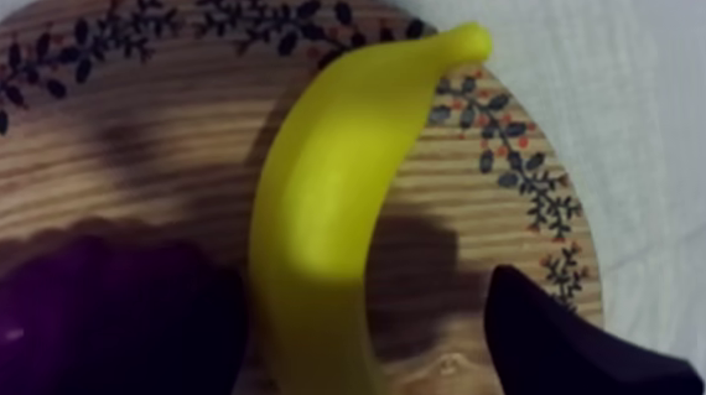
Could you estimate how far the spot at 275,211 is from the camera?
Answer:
approx. 13.4 centimetres
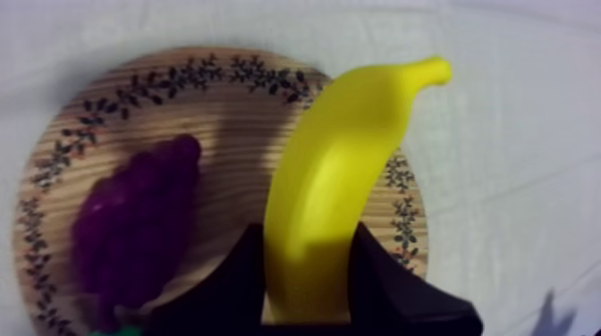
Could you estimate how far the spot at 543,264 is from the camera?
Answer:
approx. 32.5 centimetres
